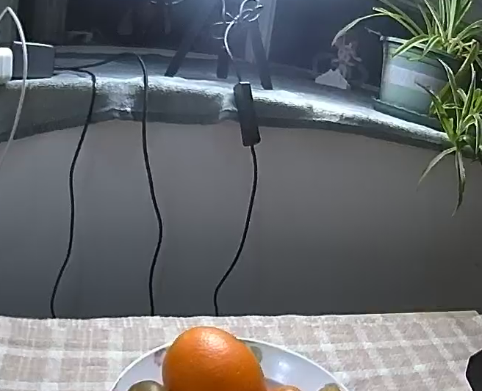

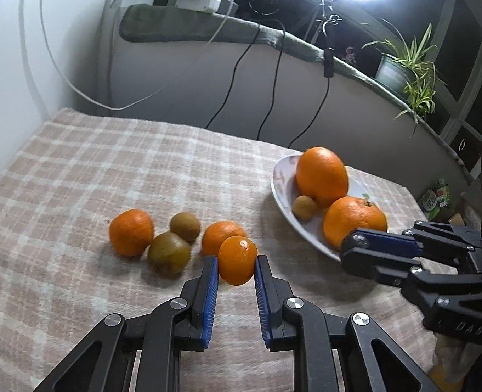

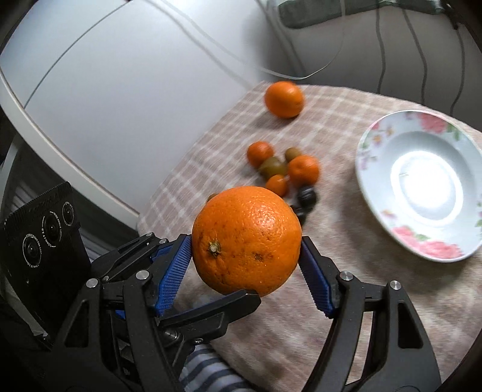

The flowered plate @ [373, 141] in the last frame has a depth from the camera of 16 centimetres.
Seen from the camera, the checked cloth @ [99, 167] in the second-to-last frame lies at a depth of 21 centimetres.
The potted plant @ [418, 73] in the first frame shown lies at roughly 59 centimetres from the camera.
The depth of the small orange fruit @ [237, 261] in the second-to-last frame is 11 centimetres.
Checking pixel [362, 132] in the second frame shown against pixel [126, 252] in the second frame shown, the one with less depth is pixel [126, 252] in the second frame shown.
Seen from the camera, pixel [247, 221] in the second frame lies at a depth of 23 centimetres.
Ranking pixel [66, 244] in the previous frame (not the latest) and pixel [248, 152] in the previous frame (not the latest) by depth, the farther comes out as pixel [248, 152] in the previous frame (not the latest).
